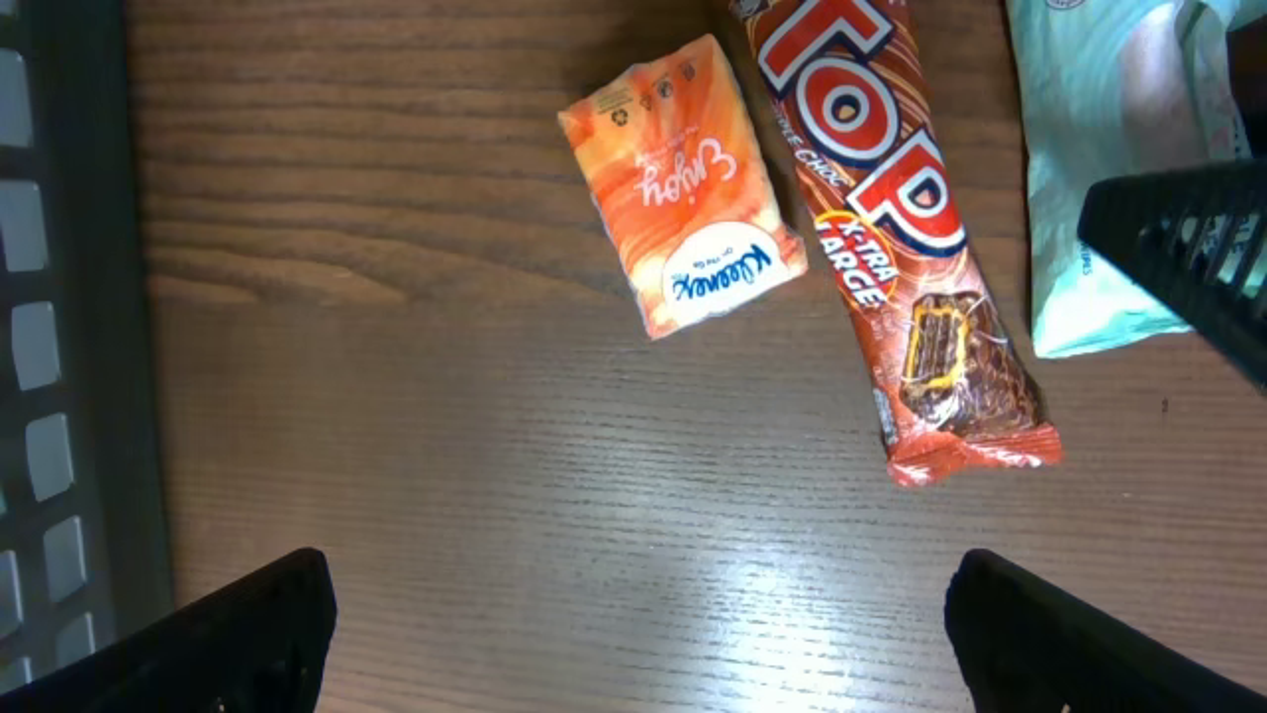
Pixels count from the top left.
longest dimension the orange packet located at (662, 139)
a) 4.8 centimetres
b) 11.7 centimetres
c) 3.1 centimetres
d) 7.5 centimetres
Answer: d) 7.5 centimetres
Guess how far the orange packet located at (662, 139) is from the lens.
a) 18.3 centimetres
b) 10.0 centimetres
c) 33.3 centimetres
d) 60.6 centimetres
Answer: a) 18.3 centimetres
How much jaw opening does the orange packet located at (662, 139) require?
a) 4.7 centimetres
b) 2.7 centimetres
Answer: a) 4.7 centimetres
